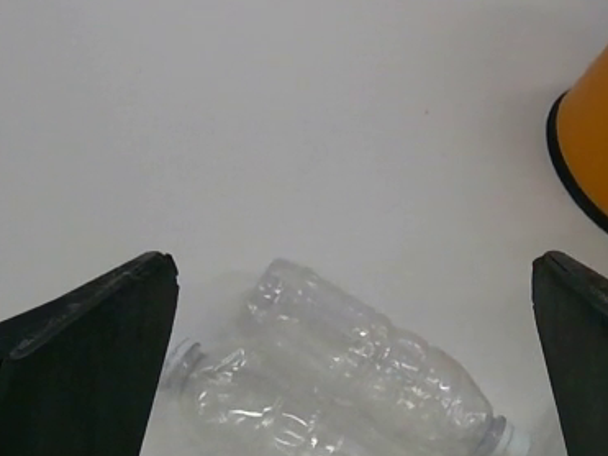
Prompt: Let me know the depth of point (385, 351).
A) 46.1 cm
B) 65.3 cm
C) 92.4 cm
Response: A)

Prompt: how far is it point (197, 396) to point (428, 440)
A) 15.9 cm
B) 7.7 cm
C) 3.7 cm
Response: A)

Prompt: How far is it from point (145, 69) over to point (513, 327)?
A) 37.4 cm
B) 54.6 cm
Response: A)

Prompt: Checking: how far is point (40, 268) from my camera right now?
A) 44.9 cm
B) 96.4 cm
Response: A)

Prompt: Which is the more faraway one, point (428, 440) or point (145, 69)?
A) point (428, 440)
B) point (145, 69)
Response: B)

